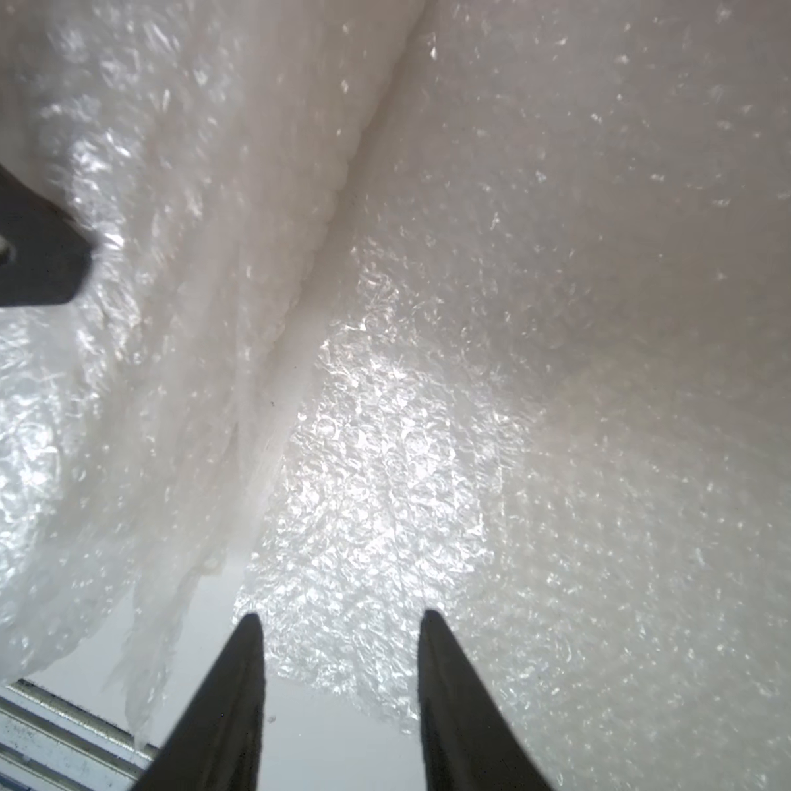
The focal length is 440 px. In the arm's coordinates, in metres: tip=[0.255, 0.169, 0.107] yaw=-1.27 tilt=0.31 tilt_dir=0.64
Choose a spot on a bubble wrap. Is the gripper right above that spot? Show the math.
Bubble wrap: pixel (620, 443)
Spot straight below the gripper: (357, 473)
Gap right in the picture ≈ 0.104 m
Gap up in the picture ≈ 0.017 m
Picture right, in the arm's axes = (cos(yaw), sin(yaw)) = (cos(-1.27), sin(-1.27)) = (0.296, -0.955)
Picture up, in the arm's axes = (-sin(yaw), cos(yaw)) = (0.955, 0.296)
Move = gap right × picture right + gap up × picture up = 0.104 × (0.296, -0.955) + 0.017 × (0.955, 0.296) = (0.047, -0.094) m
Goal = tip + move = (0.255, 0.169) + (0.047, -0.094) = (0.302, 0.075) m
Distance to move = √(0.047² + (-0.094)²) = 0.105 m
Lined up (within 0.02 m)? 0.105 ≥ 0.02, so no
